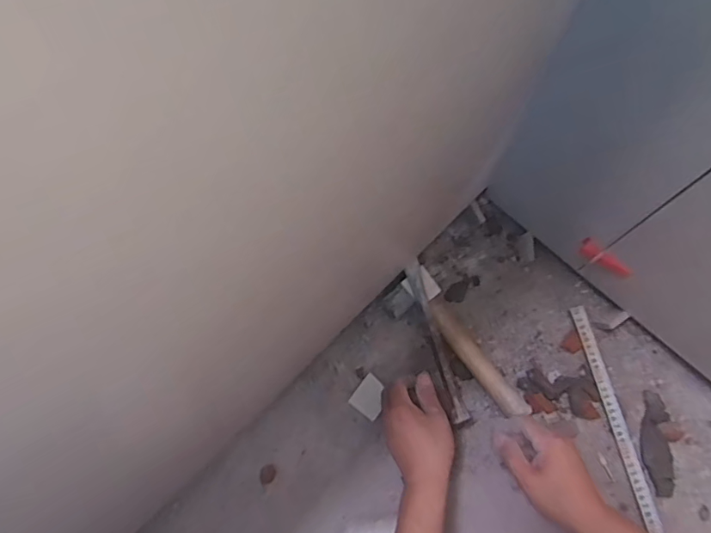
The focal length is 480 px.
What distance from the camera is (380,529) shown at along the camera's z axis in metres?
0.581

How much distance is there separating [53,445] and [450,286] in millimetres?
579

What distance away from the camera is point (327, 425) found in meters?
0.670

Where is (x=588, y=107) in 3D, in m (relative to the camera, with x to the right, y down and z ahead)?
(0.267, -0.182, 0.554)

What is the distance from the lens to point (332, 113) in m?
0.605

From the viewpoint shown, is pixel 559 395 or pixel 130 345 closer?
pixel 559 395

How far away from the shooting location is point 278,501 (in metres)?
0.642

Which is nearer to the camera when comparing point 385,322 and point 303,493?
point 303,493

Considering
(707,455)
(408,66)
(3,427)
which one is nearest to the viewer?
(408,66)

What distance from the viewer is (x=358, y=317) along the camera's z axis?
717 millimetres

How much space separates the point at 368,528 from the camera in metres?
0.580

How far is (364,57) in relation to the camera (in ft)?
1.794

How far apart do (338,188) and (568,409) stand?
436 mm

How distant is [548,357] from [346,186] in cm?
37.8

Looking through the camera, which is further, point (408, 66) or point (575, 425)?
point (575, 425)

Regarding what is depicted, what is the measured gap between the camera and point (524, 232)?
73.1 cm

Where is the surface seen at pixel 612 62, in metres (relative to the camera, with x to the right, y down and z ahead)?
(0.265, -0.211, 0.500)

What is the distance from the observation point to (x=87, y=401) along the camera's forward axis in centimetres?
67.5

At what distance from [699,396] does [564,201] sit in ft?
1.102

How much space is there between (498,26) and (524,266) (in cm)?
38.7

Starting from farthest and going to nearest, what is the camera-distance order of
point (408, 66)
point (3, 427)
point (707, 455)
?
point (707, 455)
point (3, 427)
point (408, 66)

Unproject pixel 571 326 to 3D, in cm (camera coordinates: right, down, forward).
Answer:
(31.7, 8.8, 71.1)

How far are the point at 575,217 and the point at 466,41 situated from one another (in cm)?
29.2
